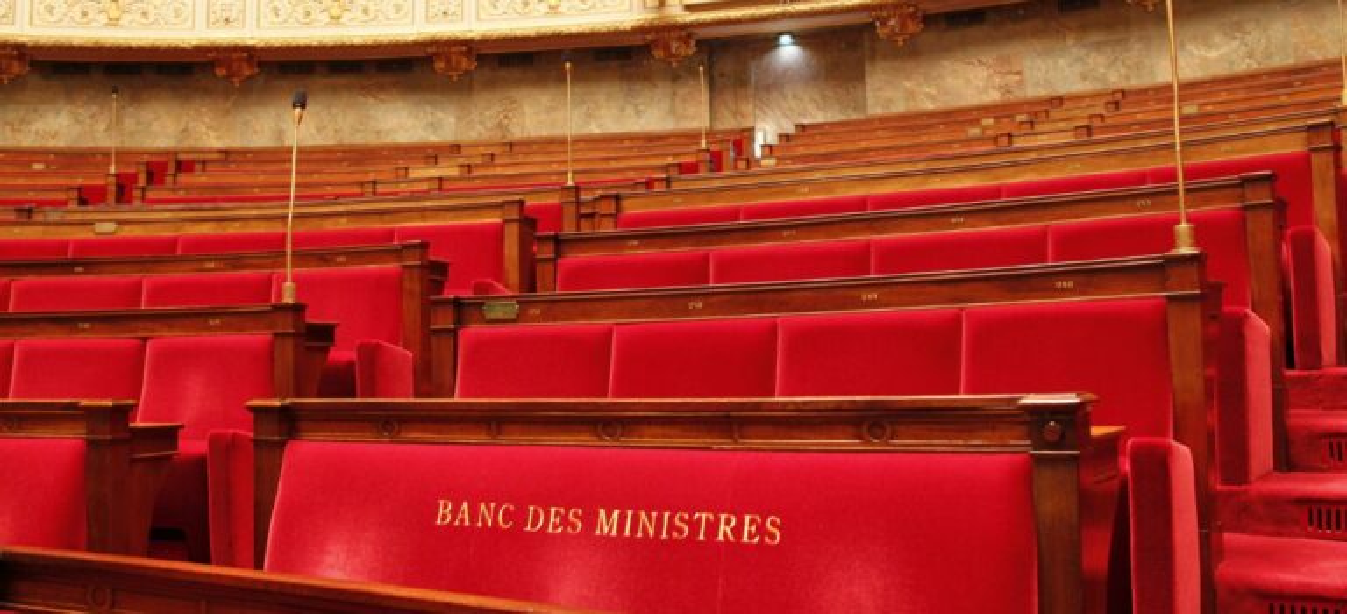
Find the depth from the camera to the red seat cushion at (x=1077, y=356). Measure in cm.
Close to 404.6 cm.

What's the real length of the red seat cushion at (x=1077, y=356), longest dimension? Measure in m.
I'd put the red seat cushion at (x=1077, y=356) at 0.495 m.

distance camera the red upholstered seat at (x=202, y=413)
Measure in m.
The depth is 4.880 m.

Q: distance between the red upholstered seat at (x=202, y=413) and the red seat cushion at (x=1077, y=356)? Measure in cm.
The distance is about 246.3 cm.

